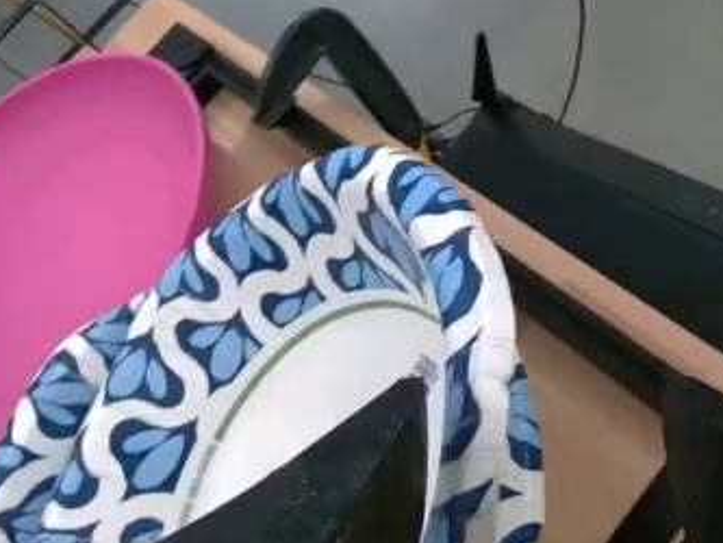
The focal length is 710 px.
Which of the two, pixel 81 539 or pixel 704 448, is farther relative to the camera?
pixel 81 539

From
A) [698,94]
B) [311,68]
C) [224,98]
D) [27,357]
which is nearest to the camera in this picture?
[27,357]

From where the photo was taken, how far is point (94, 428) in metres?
0.232

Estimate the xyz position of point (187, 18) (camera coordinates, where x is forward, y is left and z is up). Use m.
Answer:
(0.640, 0.144, 0.216)

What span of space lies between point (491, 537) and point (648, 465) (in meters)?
0.232

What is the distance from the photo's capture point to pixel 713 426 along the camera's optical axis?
0.081 m

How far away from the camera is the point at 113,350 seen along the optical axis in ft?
0.785

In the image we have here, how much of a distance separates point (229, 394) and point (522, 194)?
0.671 m

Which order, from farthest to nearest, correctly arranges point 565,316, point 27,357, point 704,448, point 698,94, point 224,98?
point 698,94 > point 224,98 > point 565,316 > point 27,357 > point 704,448

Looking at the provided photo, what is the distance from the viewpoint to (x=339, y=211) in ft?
0.644

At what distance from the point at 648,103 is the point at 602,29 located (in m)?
0.245

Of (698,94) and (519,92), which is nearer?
(698,94)

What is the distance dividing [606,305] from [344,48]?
293 millimetres

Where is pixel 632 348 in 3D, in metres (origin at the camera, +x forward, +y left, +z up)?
(0.334, -0.135, -0.038)

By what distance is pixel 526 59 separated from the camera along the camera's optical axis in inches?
61.85

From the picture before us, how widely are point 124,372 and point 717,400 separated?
0.616 feet

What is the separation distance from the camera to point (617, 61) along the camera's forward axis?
1.437m

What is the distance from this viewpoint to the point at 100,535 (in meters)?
0.225

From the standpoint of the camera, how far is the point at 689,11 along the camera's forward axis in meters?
1.400

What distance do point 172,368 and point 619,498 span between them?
8.31 inches

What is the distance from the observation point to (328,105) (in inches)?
20.51

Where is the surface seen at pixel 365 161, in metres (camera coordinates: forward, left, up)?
(0.182, -0.002, 0.028)
